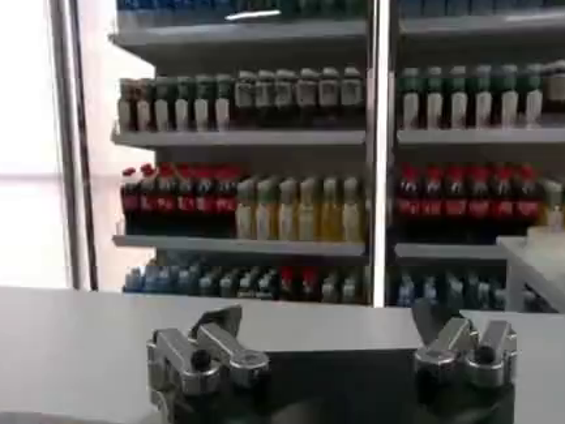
Camera distance of the surface at (553, 119) (feet)? Answer in JSON.
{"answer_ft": 4.2}

Judging from the image, how far is the surface at (513, 50) from the surface at (553, 119) (feet)? Answer in JSON.
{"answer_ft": 1.0}

Length of the straight line joining the surface at (167, 185) and the surface at (13, 206) (feet)? Answer in JSON.
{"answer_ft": 4.7}

